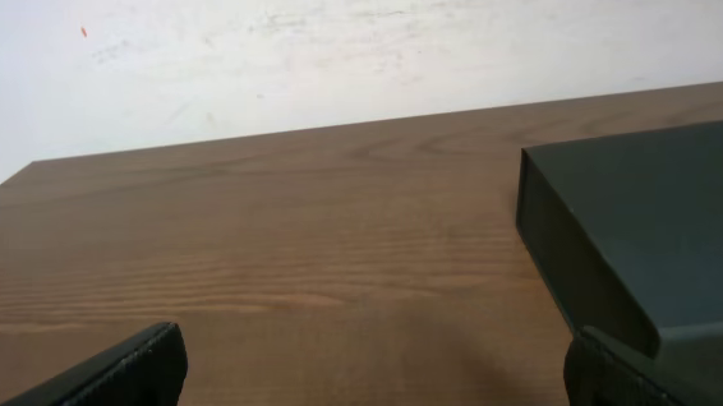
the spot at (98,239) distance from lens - 44.4 centimetres.
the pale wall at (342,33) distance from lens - 57.1 centimetres.
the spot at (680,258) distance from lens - 21.1 centimetres.
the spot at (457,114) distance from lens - 59.3 centimetres.
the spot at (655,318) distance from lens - 18.6 centimetres.
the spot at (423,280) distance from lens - 33.5 centimetres.
